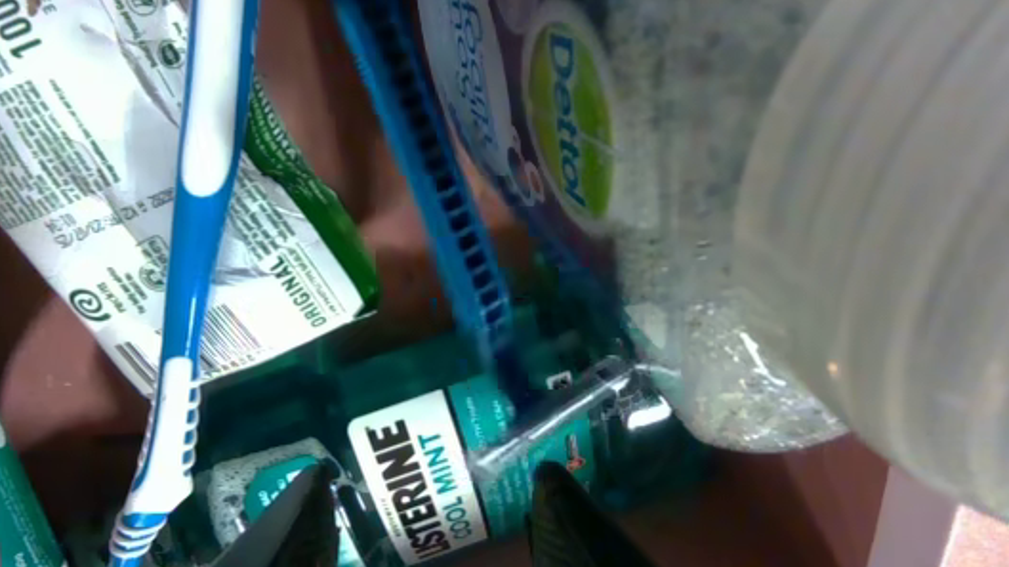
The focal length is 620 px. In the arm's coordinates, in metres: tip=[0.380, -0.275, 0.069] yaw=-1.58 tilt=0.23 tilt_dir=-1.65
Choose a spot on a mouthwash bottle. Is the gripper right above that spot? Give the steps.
Mouthwash bottle: pixel (395, 417)
Where the gripper would land: (370, 277)
Gap right in the image ≈ 0.001 m
Gap up in the image ≈ -0.024 m
Image right, in the arm's axes = (cos(yaw), sin(yaw)) = (cos(-1.58), sin(-1.58)) = (-0.009, -1.000)
Image up, in the arm's axes = (-sin(yaw), cos(yaw)) = (1.000, -0.009)
Move = gap right * image right + gap up * image up = 0.001 * (-0.009, -1.000) + (-0.024) * (1.000, -0.009) = (-0.024, -0.001) m
Goal = tip + move = (0.380, -0.275) + (-0.024, -0.001) = (0.356, -0.276) m
Length of the move = sqrt((-0.024)^2 + (-0.001)^2) = 0.024 m
Lined up (within 0.02 m)? 0.024 >= 0.02, so no
